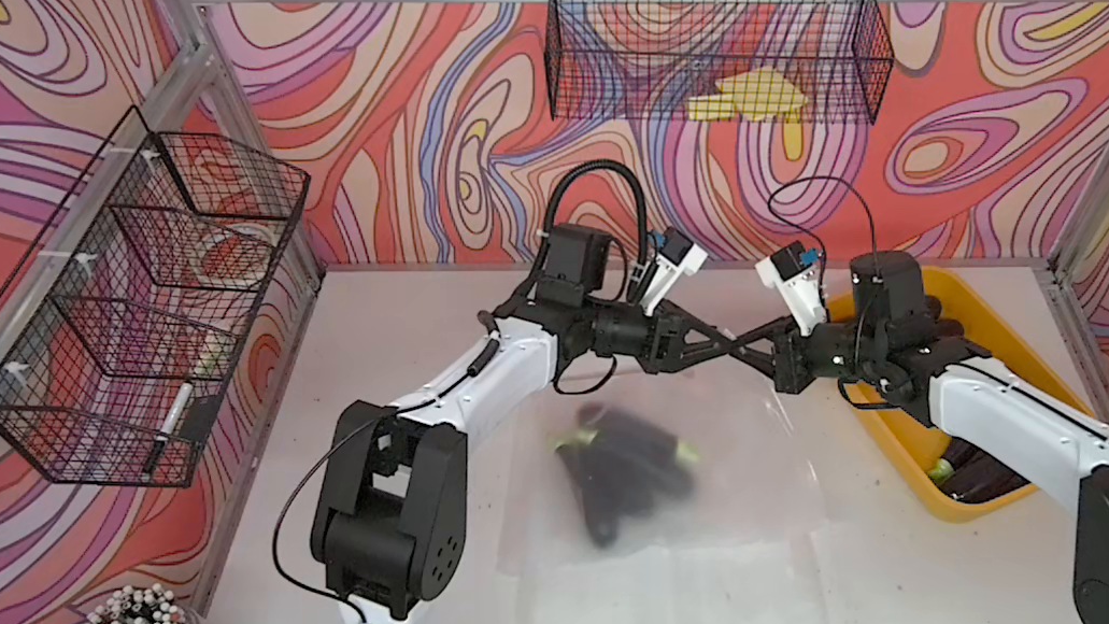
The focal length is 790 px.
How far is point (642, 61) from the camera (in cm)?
102.2
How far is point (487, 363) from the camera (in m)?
0.643
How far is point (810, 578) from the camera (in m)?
0.912
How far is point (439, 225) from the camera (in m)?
1.209
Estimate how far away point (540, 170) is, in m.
1.135
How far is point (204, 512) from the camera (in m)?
0.990
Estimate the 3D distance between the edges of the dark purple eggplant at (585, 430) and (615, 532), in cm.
12.7
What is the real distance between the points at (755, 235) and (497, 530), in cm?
59.4
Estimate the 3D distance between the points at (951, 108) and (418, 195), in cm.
76.3
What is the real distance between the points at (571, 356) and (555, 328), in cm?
4.4
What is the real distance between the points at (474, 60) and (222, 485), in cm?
63.8
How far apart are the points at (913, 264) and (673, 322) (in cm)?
24.1
